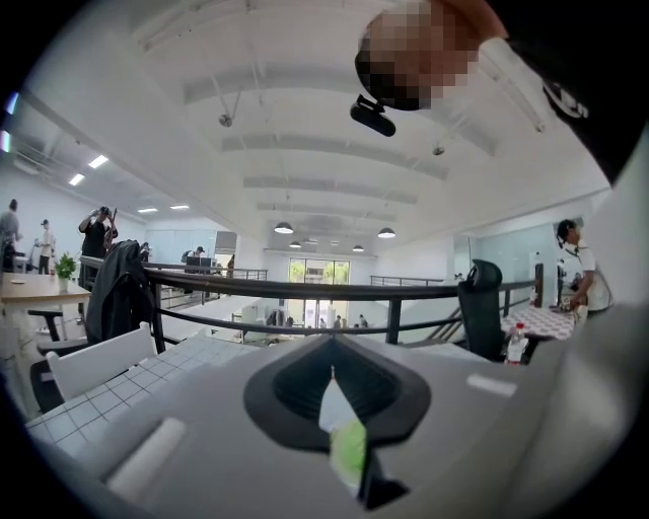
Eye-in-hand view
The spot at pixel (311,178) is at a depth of 3.1 m.
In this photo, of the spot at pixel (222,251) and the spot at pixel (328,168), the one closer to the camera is the spot at pixel (328,168).
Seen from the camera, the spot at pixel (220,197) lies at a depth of 2.5 m.
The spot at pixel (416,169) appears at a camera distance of 2.5 m.
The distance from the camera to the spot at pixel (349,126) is 1.8 m.
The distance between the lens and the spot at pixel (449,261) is 2.9 m.
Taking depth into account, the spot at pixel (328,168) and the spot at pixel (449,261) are 3.3 m apart.
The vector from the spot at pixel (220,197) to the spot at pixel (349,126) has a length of 2.6 m.
